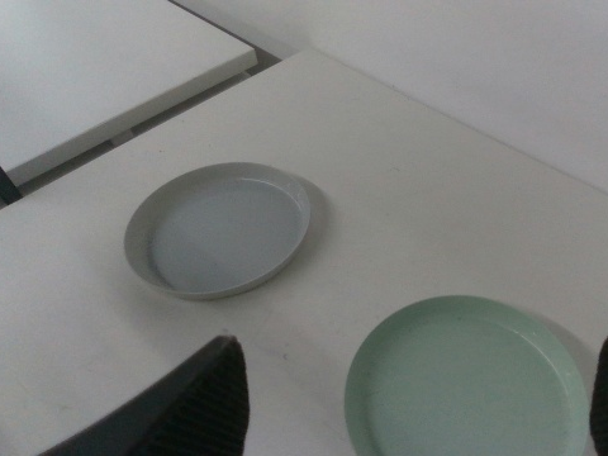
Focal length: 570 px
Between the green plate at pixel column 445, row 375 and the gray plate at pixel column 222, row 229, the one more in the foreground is the green plate.
